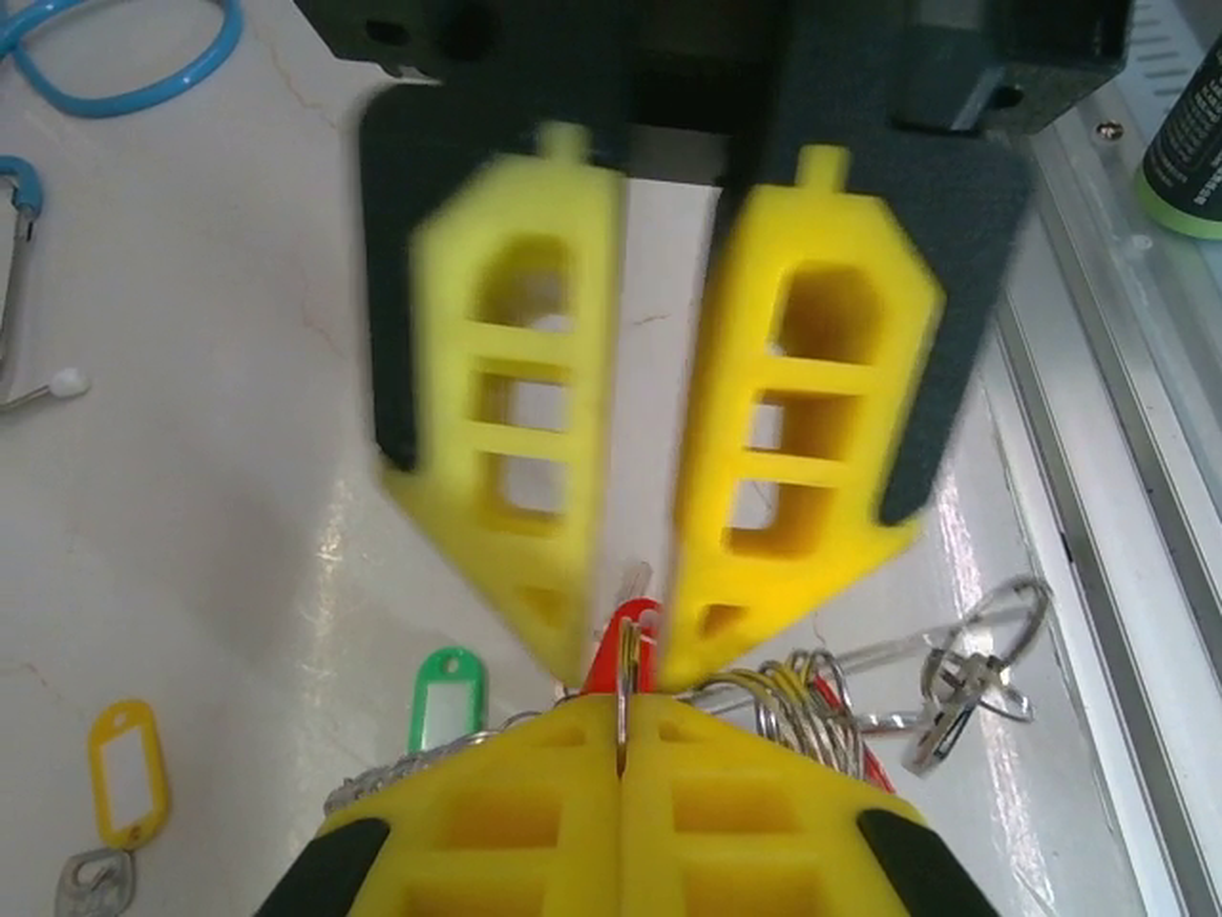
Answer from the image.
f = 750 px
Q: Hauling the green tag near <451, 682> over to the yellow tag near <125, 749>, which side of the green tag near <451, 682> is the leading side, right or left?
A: left
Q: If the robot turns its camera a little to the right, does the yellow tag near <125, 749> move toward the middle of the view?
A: no
